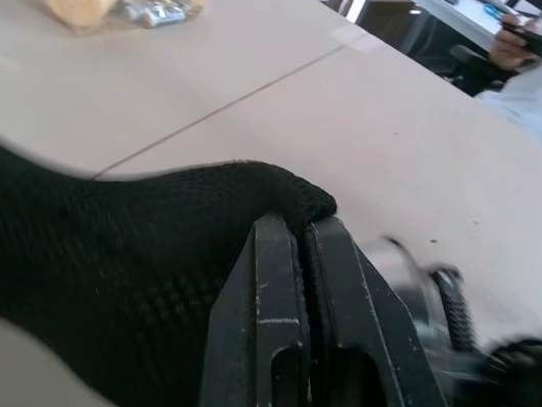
### Given the spot at pixel (313, 48) and the spot at pixel (185, 34), return the one closer to the camera.
the spot at pixel (185, 34)

### Which is the more distant of the spot at pixel (205, 226) and the spot at pixel (515, 355)?
the spot at pixel (515, 355)

### Report the depth value at the spot at pixel (307, 205). Measure in meters.
approximately 0.091 meters

### Estimate depth: the spot at pixel (280, 189). Measure in meters.
approximately 0.101 meters

### For this image, determine the depth of the spot at pixel (171, 267). Measure in meters.
approximately 0.102 meters

